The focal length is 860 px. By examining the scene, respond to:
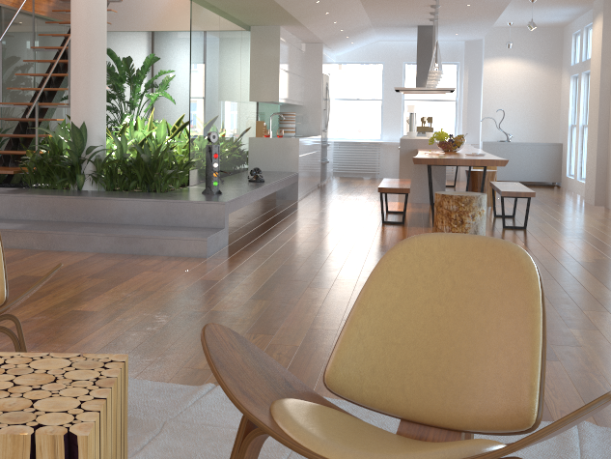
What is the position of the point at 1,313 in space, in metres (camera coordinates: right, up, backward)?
(-1.03, -0.28, -2.84)

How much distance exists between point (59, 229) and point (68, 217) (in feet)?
1.67

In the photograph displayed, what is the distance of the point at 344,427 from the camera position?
1979 mm

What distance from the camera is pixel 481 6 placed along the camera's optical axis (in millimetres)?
10938

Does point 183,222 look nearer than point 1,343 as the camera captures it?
No

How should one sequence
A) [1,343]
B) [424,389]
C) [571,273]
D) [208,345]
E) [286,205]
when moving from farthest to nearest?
[286,205] > [571,273] > [1,343] > [424,389] > [208,345]

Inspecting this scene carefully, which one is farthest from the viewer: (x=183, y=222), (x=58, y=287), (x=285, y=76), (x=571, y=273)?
(x=285, y=76)

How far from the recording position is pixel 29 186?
8.19m

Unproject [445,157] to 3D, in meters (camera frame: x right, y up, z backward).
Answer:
(1.38, 0.72, -8.61)

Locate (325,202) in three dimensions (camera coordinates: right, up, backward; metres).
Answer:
(0.26, 0.35, -11.05)

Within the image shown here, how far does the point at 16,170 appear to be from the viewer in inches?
308

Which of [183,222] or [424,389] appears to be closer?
[424,389]

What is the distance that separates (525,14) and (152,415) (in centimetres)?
1165

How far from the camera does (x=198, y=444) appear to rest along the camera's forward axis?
9.05 ft

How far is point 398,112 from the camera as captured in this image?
52.4 ft

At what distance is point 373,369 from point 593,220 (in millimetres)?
7957

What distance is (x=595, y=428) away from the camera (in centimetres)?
305

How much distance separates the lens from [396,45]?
15.8 meters

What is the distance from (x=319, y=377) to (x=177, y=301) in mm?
1576

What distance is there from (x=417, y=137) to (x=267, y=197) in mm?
2600

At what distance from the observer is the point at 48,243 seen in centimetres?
656

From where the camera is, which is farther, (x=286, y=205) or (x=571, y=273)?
(x=286, y=205)

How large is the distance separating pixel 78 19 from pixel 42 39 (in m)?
3.12
